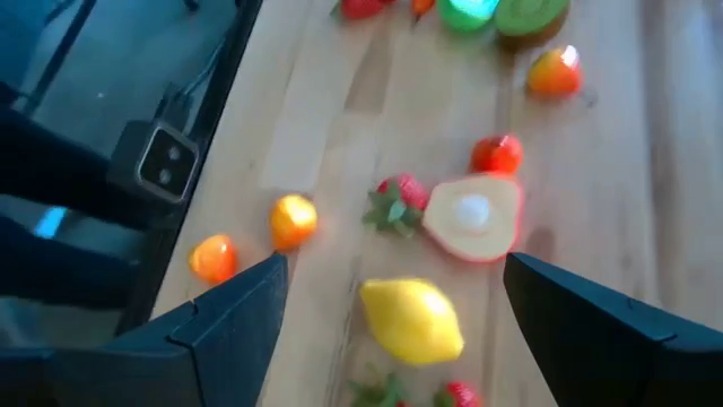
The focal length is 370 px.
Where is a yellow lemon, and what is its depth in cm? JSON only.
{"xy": [412, 320], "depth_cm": 19.1}
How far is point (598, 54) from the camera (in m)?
0.27
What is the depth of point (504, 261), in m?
0.23
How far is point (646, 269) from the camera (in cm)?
21.4
